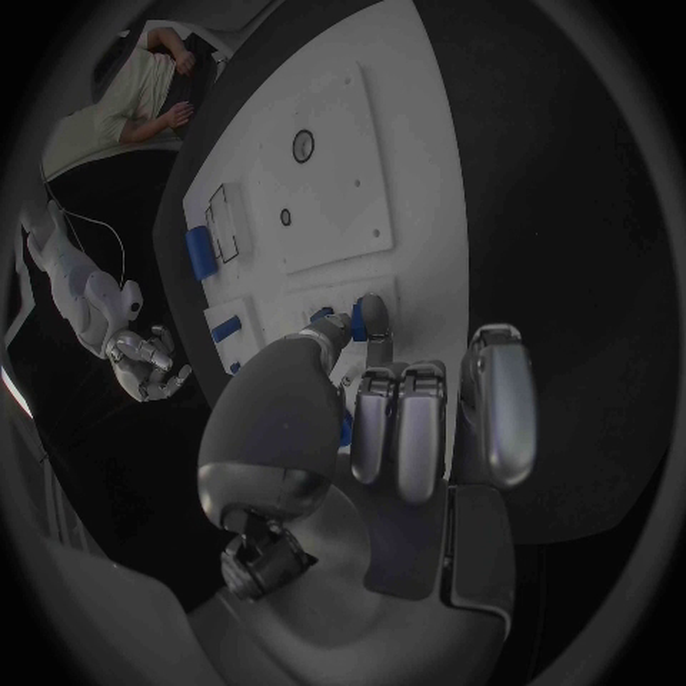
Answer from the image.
the point at [179, 286] depth value (centimetres):
41
the point at [383, 222] or the point at [423, 320] in front:
point at [383, 222]
viewer distance to the point at [229, 145] (centimetres):
16
lens-to-point at [510, 239] distance (centimetres):
9
depth of the point at [230, 150] (centimetres):
17
